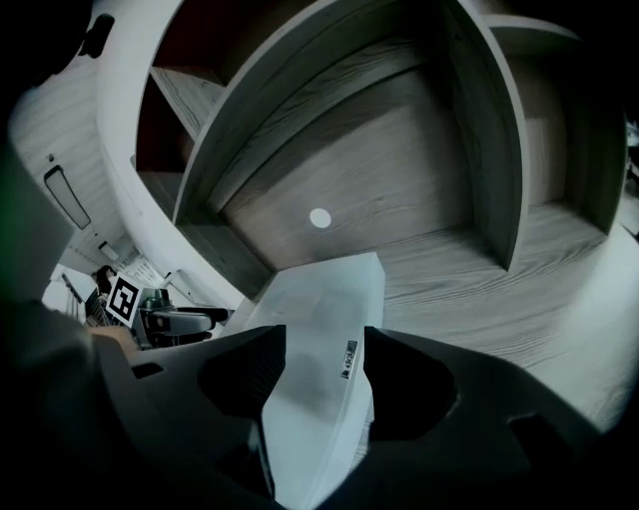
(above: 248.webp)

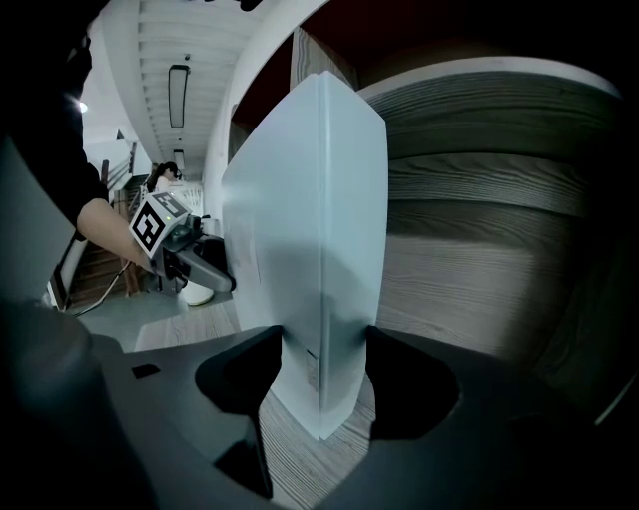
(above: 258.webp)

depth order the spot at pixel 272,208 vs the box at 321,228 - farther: The spot at pixel 272,208.
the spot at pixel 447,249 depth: 6.1 inches.
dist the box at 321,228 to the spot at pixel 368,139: 2.3 inches.
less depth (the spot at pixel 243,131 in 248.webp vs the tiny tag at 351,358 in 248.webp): The tiny tag at 351,358 in 248.webp.
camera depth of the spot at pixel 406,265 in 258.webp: 7.9 inches.
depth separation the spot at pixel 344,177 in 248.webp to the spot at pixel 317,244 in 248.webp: 5.1 inches.
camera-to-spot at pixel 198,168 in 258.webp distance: 117.9 inches.
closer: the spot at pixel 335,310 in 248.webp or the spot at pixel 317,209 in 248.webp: The spot at pixel 335,310 in 248.webp.
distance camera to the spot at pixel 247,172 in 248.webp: 11.4 inches.
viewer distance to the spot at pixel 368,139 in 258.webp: 2.7 inches.
